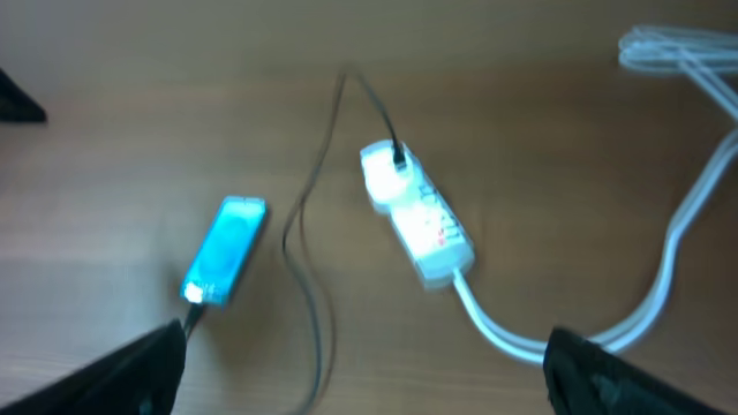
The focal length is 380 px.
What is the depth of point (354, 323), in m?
0.407
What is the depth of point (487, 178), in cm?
50.5
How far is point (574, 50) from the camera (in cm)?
61.5
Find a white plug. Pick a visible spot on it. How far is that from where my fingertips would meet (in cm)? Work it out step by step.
Where the fingertips would meet: at (364, 343), depth ≈ 9.5 cm
White plug: at (404, 194), depth ≈ 44.3 cm
Forward = object depth − fingertip depth = 44.3 − 9.5 = 34.8 cm
Right of the fingertips ≈ 4.6 cm
Down from the fingertips ≈ -4.9 cm
Distance = √(forward² + right² + down²) = √(34.8² + 4.6² + (-4.9)²) = 35.4 cm
